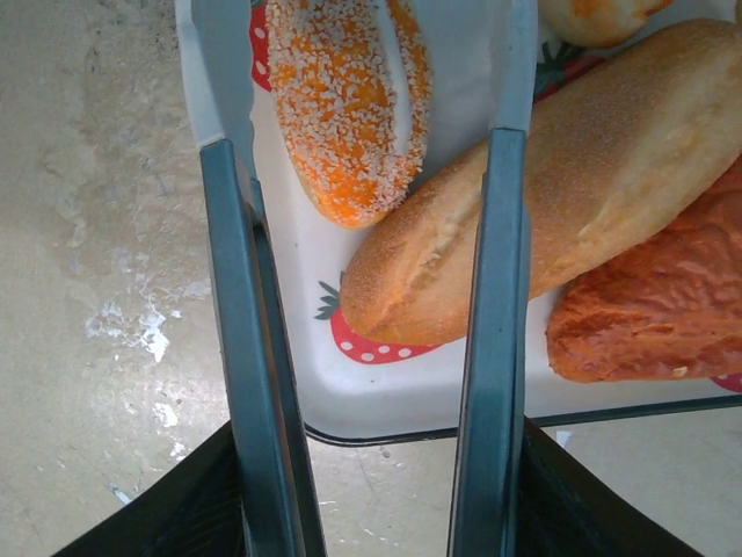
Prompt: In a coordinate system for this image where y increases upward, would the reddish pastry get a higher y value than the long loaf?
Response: no

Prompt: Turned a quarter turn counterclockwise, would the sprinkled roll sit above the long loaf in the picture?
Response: no

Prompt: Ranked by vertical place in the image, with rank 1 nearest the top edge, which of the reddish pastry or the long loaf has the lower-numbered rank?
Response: the long loaf

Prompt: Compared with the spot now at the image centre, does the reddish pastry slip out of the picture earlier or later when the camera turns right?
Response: later

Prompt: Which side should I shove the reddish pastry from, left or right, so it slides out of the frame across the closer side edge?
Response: left

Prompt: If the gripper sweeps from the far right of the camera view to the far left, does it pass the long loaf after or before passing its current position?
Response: before

